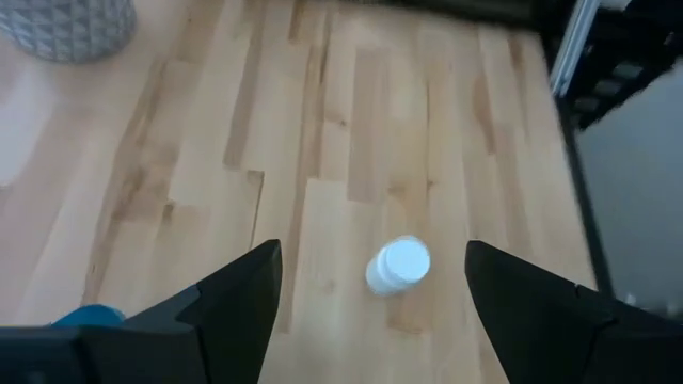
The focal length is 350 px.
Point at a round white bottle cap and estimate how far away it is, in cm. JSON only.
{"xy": [407, 265], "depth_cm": 27.1}
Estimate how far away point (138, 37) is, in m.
0.395
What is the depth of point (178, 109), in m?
0.369
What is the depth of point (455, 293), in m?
0.339
